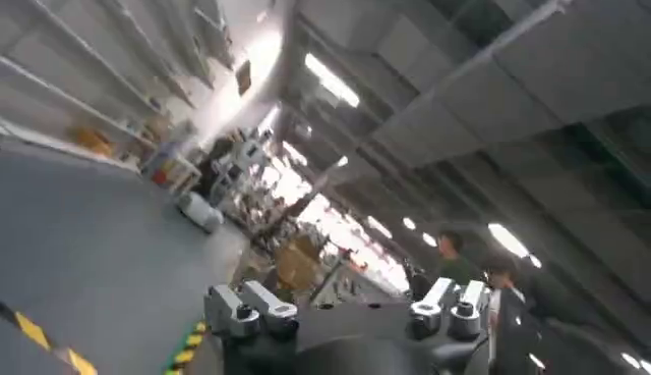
Pixel (x=103, y=48) appears at a camera distance of 2.5 m.
Along the camera's viewing axis, pixel (x=14, y=215) is 1.5 m out.
Pixel (x=47, y=95) lies at roughly 2.3 m from the camera.
Seen from the camera, pixel (x=99, y=128) lies at a depth of 3.0 m.
